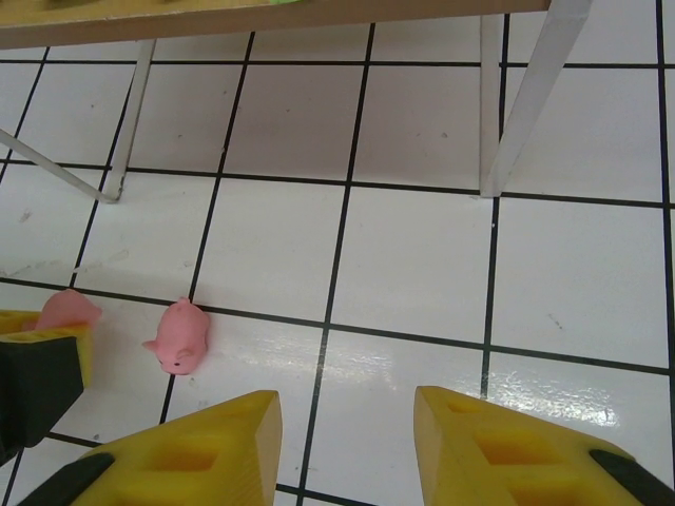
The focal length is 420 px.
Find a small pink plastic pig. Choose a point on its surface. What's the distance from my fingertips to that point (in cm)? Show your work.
Where the fingertips would meet: at (346, 411), depth ≈ 9.3 cm
Small pink plastic pig: at (179, 347), depth ≈ 25.9 cm
Forward = object depth − fingertip depth = 25.9 − 9.3 = 16.6 cm
Right of the fingertips ≈ -10.0 cm
Down from the fingertips ≈ 2.2 cm
Distance = √(forward² + right² + down²) = √(16.6² + (-10.0)² + 2.2²) = 19.5 cm
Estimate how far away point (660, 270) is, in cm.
24.6
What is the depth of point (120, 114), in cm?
34.7
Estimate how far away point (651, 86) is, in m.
0.28
